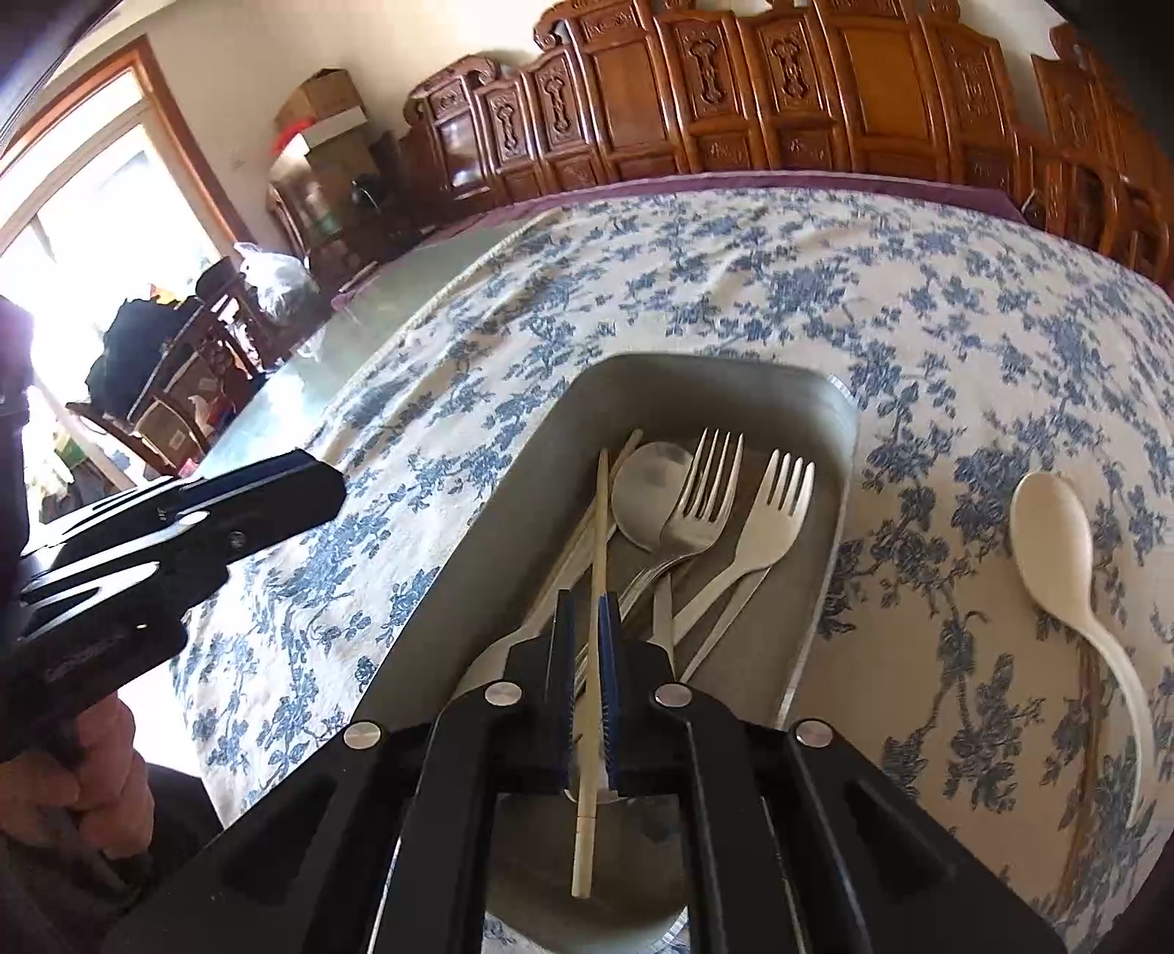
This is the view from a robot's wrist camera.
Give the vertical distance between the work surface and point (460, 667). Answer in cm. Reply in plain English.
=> Point (460, 667) is 2.2 cm above the work surface.
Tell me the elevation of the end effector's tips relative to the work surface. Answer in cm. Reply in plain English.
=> To bring its tips level with the work surface, the hand must descend 5.1 cm.
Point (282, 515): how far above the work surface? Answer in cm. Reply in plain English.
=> Point (282, 515) is 11.3 cm above the work surface.
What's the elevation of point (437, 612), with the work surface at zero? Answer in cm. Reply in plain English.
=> Point (437, 612) is 4.7 cm above the work surface.
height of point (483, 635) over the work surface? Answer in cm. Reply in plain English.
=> Measured up from the work surface, point (483, 635) is at 2.0 cm.
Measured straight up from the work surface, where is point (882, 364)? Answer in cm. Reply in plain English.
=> Point (882, 364) is 0.0 cm above the work surface.
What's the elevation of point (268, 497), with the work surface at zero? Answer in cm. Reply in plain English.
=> Point (268, 497) is 11.9 cm above the work surface.
